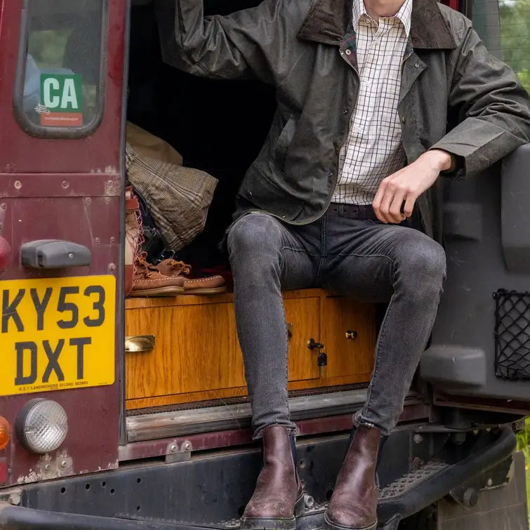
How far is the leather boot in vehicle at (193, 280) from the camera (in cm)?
710.5
